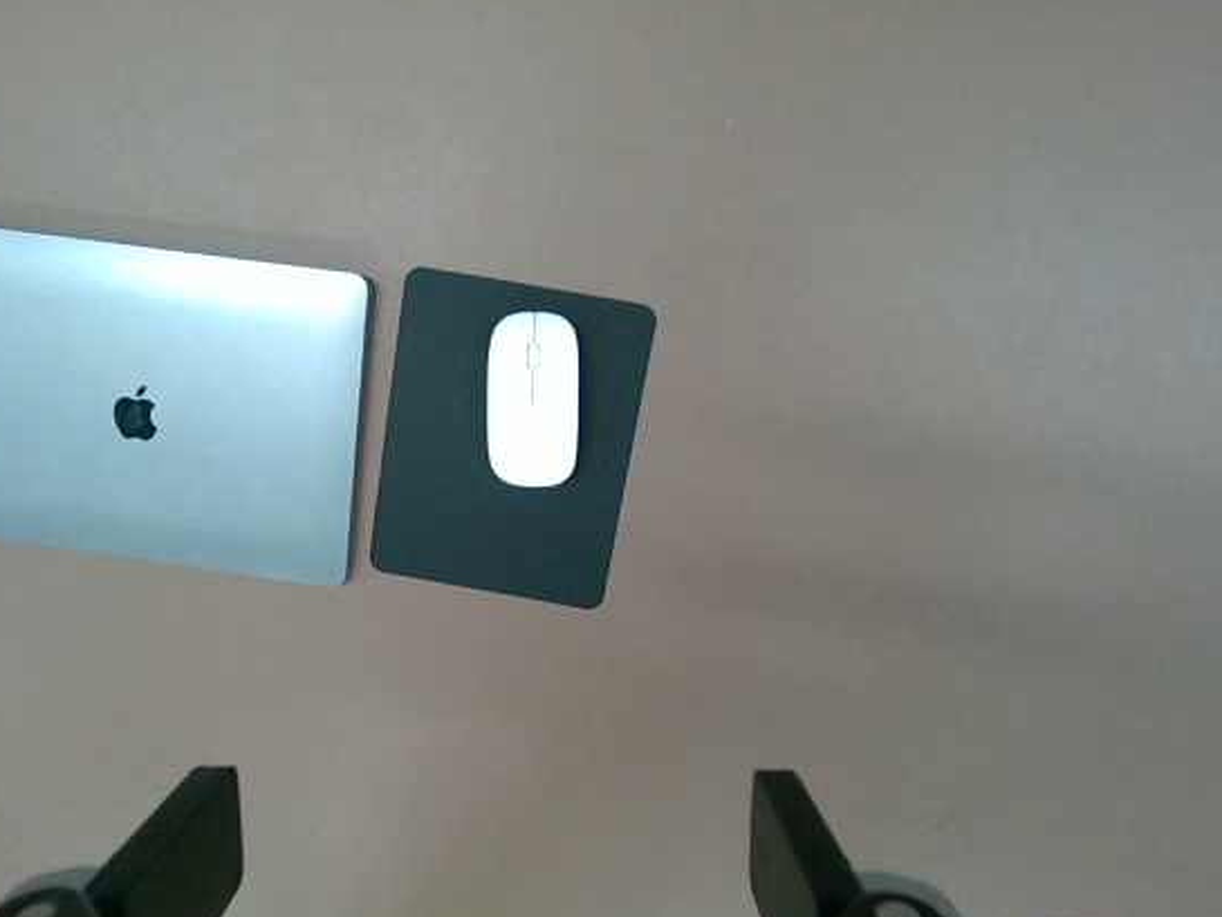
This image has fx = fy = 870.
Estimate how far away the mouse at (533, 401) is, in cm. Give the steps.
Physical size ≈ 11.2 cm
Edge pixels: (533, 312), (533, 487)
Size in pixels = 487 − 312 = 175 px
Distance = focal length × physical size / size in pixels = 870 × 11.2 / 175 = 55.7 cm
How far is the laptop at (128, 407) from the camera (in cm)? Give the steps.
Physical size ≈ 20.9 cm
Edge pixels: (110, 553), (149, 250)
Size in pixels = √((149 − 110)² + (553 − 250)²) = 305 px
Distance = focal length × physical size / size in pixels = 870 × 20.9 / 305 = 59.6 cm
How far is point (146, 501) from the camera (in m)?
0.593
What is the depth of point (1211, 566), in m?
0.576
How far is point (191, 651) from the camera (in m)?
0.624
